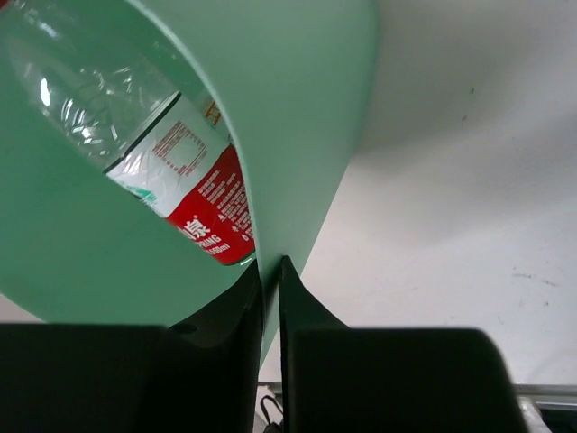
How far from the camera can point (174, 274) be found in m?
0.23

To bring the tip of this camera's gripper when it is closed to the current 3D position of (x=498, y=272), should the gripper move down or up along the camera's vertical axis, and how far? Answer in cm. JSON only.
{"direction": "down", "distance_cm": 3.3}

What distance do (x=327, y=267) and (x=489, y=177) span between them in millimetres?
245

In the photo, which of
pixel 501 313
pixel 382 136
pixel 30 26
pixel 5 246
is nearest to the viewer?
pixel 30 26

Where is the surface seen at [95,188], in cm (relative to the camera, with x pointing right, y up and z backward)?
(-13.3, 2.3, -24.1)

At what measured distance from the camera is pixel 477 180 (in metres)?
0.31

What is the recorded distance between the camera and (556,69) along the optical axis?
0.23 m

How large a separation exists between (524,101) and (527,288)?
0.590 ft

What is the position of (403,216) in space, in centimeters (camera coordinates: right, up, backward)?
(12.0, 0.6, -37.0)

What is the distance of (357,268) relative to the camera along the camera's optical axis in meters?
0.46

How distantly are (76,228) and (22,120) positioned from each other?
7.2 cm

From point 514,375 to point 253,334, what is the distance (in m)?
0.43

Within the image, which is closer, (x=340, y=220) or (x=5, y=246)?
(x=5, y=246)

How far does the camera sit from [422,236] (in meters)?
0.37

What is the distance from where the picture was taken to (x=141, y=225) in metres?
0.25

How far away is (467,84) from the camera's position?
26.9 cm

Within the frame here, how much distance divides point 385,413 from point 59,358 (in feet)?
0.10

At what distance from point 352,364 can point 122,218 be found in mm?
247

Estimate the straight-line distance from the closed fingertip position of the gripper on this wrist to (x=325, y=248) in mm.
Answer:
326

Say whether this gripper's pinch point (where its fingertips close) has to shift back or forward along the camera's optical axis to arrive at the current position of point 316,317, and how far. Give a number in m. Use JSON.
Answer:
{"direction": "back", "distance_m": 0.067}

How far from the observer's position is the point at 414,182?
0.34 metres

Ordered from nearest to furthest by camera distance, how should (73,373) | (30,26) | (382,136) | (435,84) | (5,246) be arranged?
(73,373), (30,26), (5,246), (435,84), (382,136)

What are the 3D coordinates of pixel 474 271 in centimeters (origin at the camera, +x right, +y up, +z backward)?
(18.9, -5.0, -35.7)

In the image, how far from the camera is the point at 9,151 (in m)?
0.21

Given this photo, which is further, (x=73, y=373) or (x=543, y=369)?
(x=543, y=369)

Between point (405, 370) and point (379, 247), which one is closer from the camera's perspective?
point (405, 370)

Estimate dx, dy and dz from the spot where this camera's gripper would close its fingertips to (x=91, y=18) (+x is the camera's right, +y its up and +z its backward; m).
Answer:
(-0.101, 0.128, -0.041)
